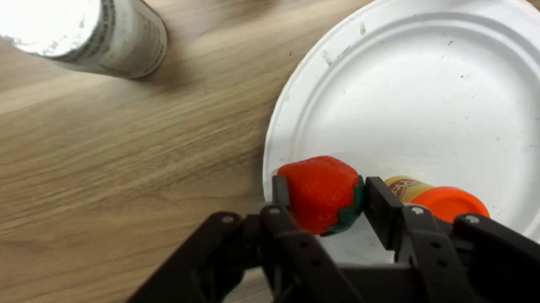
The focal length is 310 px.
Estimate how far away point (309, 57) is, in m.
0.179
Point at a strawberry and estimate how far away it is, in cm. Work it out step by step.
Position in the image: (323, 185)
Opposite edges: (313, 158), (338, 232)
Span in pixels = √((338 - 313)² + (232 - 158)²) = 78 px
True span ≈ 4.1 cm
Distance = focal length · true span / span in pixels = 310 · 4.1 / 78 = 16.3 cm
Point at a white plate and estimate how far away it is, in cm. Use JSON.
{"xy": [409, 99], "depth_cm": 20.5}
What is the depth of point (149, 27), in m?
0.154
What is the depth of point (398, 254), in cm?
12.9
